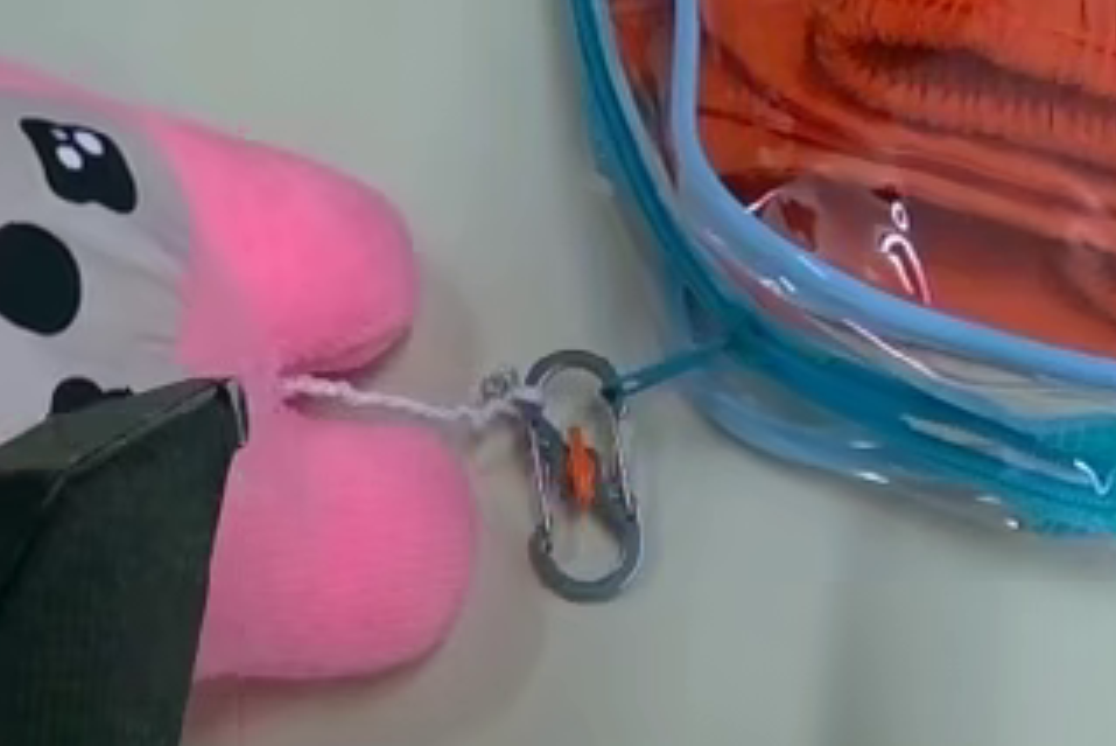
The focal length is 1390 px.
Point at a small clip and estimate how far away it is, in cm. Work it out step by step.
Location: (582, 478)
Opposite edges: (533, 478), (628, 474)
Size in pixels = √((628 - 533)² + (478 - 474)²) = 95 px
True size ≈ 1.2 cm
Depth = focal length × true size / size in pixels = 1390 × 1.2 / 95 = 17.6 cm
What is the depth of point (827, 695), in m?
0.169
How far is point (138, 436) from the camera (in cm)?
8.3
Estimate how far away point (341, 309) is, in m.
0.179
